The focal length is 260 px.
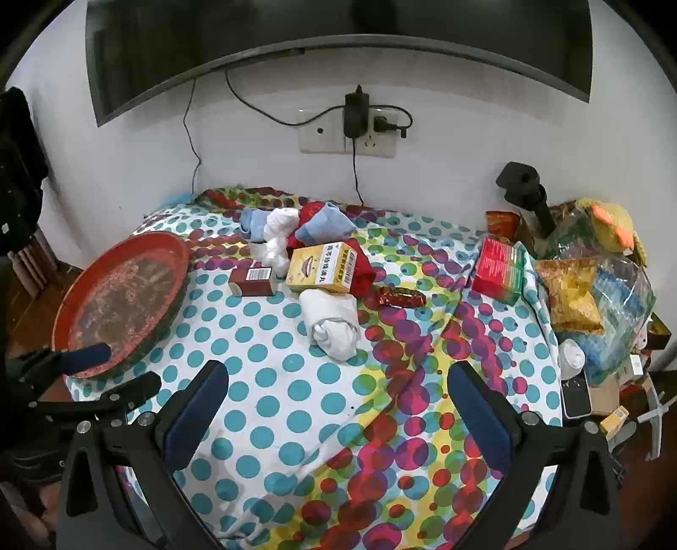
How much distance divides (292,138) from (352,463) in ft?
1.635

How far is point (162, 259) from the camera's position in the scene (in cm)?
41.9

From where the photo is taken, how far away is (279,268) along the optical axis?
0.357 meters

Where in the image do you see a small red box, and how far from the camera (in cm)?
(253, 281), 33.0 cm

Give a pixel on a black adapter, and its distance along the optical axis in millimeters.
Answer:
(356, 116), 325 millimeters

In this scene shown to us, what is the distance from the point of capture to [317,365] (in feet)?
0.894

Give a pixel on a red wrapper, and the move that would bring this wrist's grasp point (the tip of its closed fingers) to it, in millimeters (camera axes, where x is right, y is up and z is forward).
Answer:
(402,297), offset (80, 22, 189)

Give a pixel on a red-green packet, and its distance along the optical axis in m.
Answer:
[499,271], 0.322 m

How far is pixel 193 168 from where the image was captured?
0.505 metres

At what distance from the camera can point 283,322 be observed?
0.317 metres

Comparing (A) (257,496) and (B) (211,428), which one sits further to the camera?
(B) (211,428)

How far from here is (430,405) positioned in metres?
0.234

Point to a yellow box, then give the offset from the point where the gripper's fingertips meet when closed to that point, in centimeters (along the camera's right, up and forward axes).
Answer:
(324, 268), offset (-1.6, 5.7, 16.3)

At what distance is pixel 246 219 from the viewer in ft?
1.383

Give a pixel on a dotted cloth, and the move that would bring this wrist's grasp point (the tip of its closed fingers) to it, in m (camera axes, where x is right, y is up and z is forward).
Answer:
[271, 381], offset (-0.073, -0.066, 0.131)

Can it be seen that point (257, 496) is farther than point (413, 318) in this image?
No

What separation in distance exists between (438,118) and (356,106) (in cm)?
13.7

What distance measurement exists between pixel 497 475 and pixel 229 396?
11.53 inches

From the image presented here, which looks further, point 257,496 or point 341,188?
point 341,188

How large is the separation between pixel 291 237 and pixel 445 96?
0.340 m

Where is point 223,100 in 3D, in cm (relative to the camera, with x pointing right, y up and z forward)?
(-22.5, 36.4, 37.8)

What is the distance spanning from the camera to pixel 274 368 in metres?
0.272

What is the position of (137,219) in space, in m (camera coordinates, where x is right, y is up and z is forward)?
(-0.691, 0.231, 0.680)
